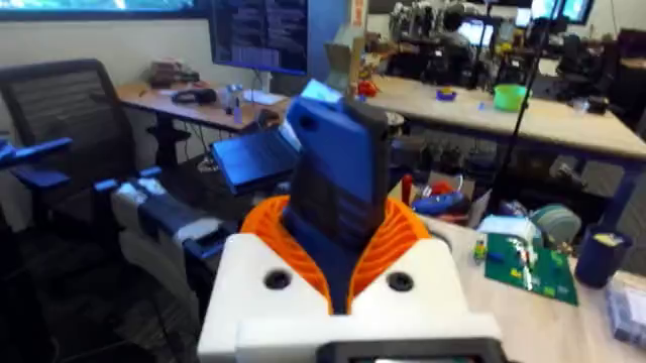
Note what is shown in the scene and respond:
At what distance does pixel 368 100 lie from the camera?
2.32m

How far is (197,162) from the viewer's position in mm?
2979

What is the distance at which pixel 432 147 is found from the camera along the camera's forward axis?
9.739 ft

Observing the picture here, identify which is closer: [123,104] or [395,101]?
[123,104]

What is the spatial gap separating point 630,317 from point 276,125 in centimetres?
137.0

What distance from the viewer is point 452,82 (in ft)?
10.21

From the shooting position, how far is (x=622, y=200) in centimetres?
184.0

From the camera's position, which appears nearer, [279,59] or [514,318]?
[514,318]

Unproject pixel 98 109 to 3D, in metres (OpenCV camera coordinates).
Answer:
(-1.102, -0.323, 1.775)

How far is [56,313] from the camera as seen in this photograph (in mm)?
1636

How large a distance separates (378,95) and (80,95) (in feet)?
5.42

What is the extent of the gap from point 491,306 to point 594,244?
0.23 m

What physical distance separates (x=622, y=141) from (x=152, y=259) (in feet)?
7.54

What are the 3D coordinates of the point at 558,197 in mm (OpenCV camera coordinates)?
(1261, 114, 2010)

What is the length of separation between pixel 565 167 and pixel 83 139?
2954 mm

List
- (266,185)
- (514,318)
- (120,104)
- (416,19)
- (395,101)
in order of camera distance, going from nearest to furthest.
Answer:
(514,318)
(266,185)
(120,104)
(395,101)
(416,19)

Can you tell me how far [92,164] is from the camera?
1.77 metres

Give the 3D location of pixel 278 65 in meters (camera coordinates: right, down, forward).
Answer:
(-0.259, -0.587, 1.945)

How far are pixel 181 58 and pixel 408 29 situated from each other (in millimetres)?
3555

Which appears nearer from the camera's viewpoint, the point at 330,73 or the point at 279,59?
the point at 279,59

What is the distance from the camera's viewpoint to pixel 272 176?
1030mm

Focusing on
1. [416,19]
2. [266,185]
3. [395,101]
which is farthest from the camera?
[416,19]

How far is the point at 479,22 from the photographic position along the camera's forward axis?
4.92 meters
